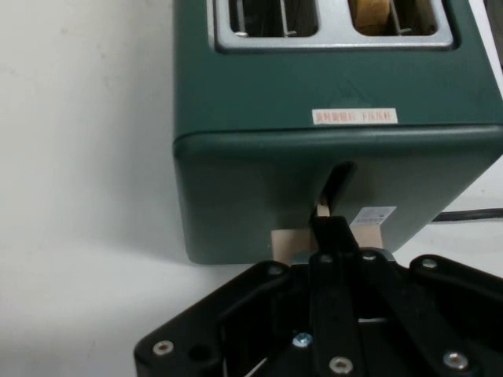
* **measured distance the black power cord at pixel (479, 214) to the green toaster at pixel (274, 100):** 0.217 m
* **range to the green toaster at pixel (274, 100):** 0.169 m
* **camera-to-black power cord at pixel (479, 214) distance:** 0.323 m
